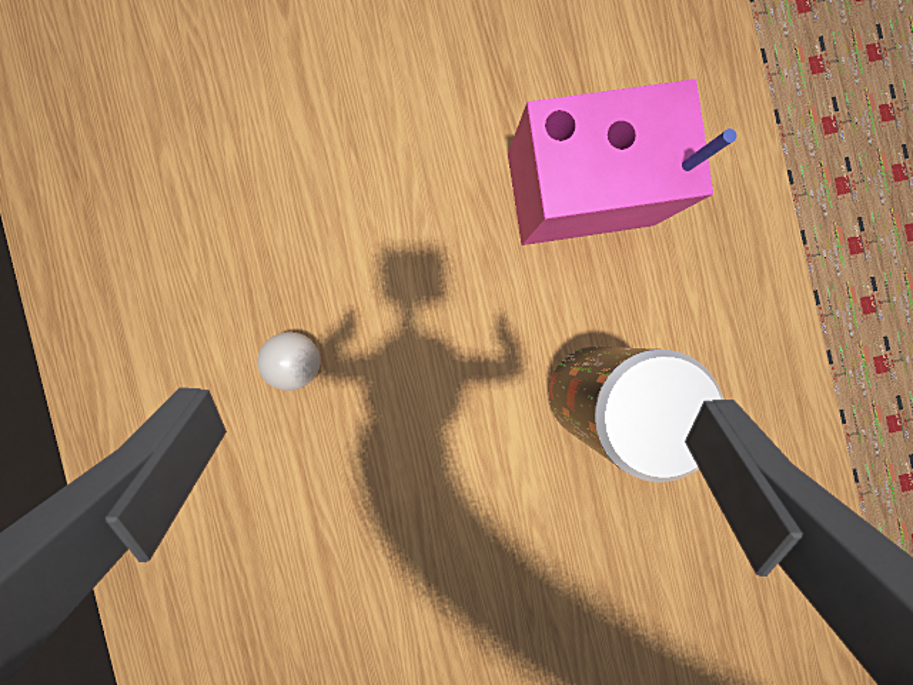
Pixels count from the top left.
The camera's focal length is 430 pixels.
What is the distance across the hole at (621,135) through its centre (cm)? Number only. 1.8
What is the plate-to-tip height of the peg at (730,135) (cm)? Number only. 4.0
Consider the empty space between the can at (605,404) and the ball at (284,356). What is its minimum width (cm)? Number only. 17.6
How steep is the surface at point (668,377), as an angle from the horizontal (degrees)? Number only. 0
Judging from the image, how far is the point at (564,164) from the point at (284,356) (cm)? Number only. 22.1
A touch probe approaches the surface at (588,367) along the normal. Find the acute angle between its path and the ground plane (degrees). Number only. 0
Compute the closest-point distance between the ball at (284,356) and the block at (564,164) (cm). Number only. 17.5
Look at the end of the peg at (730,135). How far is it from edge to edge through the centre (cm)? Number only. 0.7
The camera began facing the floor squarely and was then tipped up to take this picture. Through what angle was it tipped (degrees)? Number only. 2
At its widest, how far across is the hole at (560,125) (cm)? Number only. 1.9
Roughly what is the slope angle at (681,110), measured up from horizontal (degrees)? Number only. 0
